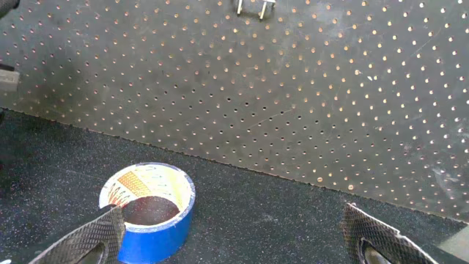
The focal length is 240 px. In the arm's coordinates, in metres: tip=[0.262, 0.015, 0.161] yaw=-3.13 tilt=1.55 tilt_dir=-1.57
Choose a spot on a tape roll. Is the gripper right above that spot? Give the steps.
Tape roll: pixel (146, 213)
Going straight down, the gripper lands: below the picture
Offset right in the picture ≈ -0.068 m
Offset up in the picture ≈ 0.119 m
Picture right, in the arm's axes = (cos(yaw), sin(yaw)) = (cos(-3.13), sin(-3.13)) = (-1.000, -0.012)
Picture up, in the arm's axes = (-sin(yaw), cos(yaw)) = (0.012, -1.000)
Move = offset right · picture right + offset up · picture up = -0.068 · (-1.000, -0.012) + 0.119 · (0.012, -1.000) = (0.069, -0.118) m
New position = tip + move = (0.262, 0.015) + (0.069, -0.118) = (0.331, -0.103) m
Distance to move = √(0.069² + (-0.118)²) = 0.137 m
Lined up (within 0.02 m)? 0.137 ≥ 0.02, so no
